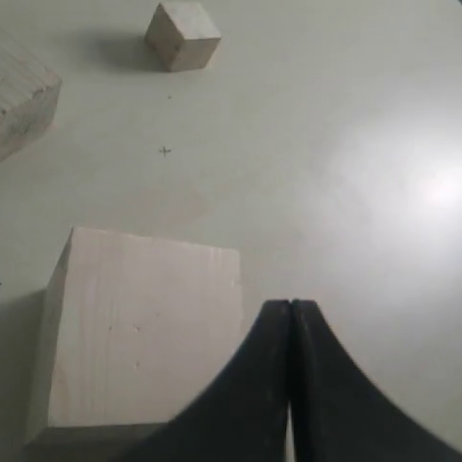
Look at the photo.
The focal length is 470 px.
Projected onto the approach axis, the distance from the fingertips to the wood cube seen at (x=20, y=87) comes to 17 centimeters.
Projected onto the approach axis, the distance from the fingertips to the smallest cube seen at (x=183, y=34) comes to 29 centimeters.
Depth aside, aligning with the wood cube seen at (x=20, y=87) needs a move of 15 centimeters left and 4 centimeters up.
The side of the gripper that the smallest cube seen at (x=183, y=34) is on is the left.
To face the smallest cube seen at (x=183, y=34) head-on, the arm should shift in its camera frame up.
